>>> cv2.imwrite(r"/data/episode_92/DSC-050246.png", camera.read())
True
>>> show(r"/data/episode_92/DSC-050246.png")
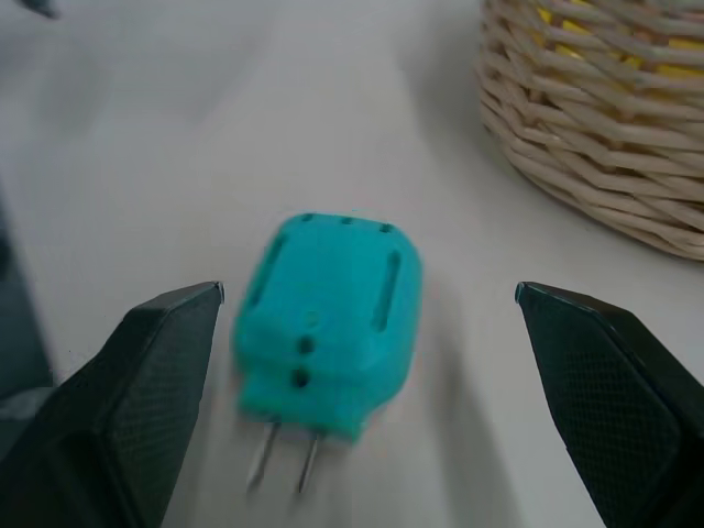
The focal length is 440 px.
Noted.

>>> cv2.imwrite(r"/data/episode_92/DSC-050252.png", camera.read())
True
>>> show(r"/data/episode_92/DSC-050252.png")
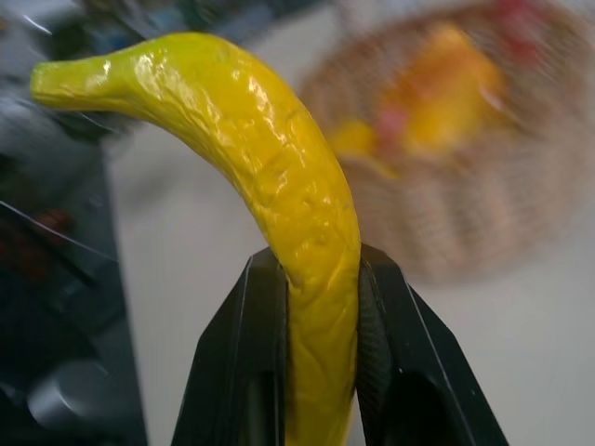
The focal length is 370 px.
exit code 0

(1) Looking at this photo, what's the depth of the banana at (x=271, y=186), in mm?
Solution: about 74 millimetres
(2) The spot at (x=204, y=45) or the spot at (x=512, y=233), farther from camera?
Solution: the spot at (x=512, y=233)
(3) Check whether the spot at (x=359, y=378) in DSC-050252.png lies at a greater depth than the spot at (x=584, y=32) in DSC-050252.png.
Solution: nope
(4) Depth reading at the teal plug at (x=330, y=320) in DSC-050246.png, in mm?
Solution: about 110 millimetres
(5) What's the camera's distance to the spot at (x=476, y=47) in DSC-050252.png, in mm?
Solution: about 280 millimetres
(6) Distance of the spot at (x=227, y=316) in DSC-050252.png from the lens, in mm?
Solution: about 64 millimetres
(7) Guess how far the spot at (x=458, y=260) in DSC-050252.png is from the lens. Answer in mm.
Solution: about 231 millimetres
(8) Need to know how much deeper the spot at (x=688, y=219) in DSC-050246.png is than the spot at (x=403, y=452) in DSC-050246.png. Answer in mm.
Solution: about 28 millimetres
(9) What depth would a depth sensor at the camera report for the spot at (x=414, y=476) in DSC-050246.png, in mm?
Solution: about 117 millimetres
